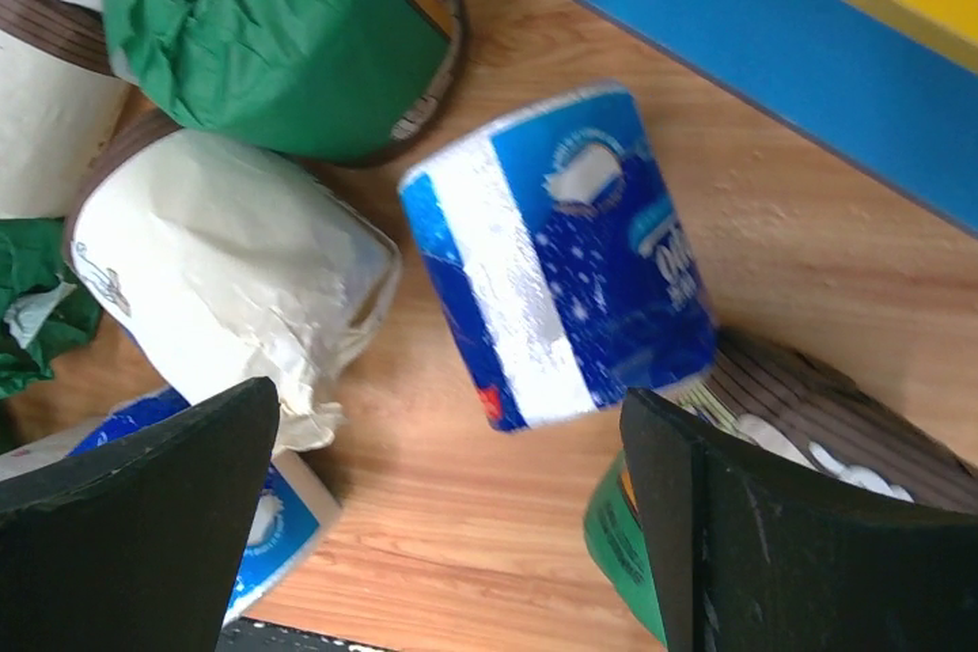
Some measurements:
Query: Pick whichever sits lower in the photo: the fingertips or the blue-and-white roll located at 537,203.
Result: the fingertips
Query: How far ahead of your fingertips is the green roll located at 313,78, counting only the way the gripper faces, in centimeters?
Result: 11.9
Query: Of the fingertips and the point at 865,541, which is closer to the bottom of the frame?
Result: the point at 865,541
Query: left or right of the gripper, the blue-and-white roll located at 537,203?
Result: right
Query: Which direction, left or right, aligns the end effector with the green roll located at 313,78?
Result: left
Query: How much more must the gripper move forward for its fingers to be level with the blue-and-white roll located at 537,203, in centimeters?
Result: 7.8
